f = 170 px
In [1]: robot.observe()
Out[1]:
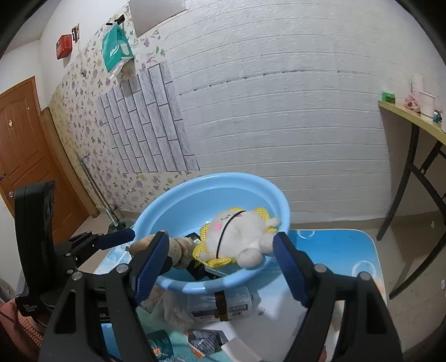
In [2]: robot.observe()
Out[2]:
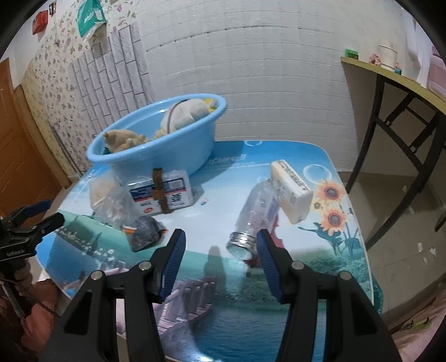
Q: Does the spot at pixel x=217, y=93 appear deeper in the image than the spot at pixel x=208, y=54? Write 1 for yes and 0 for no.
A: 1
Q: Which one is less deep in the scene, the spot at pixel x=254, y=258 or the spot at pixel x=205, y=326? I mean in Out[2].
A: the spot at pixel x=205, y=326
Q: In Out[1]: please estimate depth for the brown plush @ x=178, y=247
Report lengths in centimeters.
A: 21.7 centimeters
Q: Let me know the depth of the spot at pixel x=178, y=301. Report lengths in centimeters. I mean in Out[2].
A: 13.6 centimeters
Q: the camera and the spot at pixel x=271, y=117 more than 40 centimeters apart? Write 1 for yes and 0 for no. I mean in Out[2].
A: 1
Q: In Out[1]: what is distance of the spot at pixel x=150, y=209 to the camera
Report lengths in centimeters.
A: 31.0 centimeters
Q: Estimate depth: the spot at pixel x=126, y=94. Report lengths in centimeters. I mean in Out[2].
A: 73.3 centimeters
